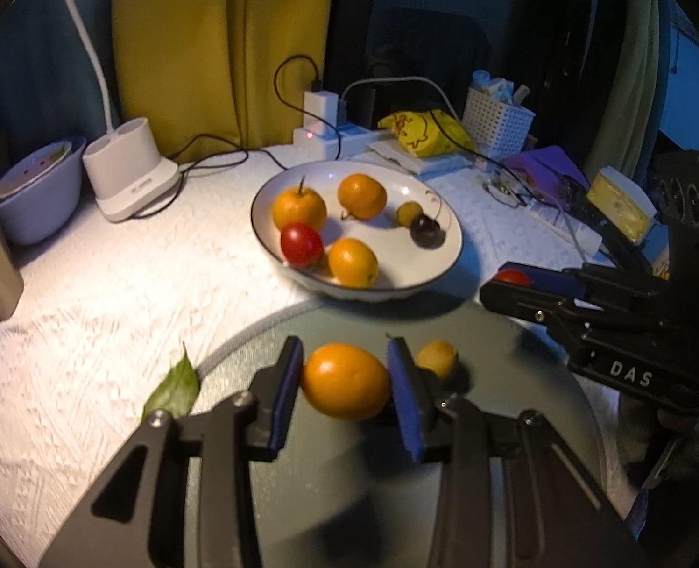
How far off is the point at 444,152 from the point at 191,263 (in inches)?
13.55

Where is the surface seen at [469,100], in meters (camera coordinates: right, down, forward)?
(0.214, -0.321, 0.397)

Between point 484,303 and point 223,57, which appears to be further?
point 223,57

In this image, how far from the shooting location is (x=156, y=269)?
0.19m

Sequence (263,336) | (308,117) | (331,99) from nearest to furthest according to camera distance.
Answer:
(263,336), (331,99), (308,117)

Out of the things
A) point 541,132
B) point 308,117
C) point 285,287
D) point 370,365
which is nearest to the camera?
point 370,365

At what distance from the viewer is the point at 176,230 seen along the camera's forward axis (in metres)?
0.23

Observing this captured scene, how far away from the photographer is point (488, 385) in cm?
16.7

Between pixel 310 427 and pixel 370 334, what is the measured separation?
0.07 meters

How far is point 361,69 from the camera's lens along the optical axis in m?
0.38

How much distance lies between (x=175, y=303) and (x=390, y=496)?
7.25 inches

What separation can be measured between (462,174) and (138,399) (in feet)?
1.45

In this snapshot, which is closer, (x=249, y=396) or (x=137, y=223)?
(x=249, y=396)

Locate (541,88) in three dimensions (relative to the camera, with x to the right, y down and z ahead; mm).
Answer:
(665, -657, 636)

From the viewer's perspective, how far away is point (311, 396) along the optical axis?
10.6 cm

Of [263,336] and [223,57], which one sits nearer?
[263,336]

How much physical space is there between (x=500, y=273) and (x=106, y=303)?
0.28 m

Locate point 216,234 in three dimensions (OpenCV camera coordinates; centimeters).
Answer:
(-11.7, -4.3, 23.0)

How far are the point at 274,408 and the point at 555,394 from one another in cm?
20.4

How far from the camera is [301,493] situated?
0.12 m

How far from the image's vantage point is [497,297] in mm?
143

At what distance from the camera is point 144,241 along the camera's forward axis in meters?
0.21

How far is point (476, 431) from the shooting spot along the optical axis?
0.215ft
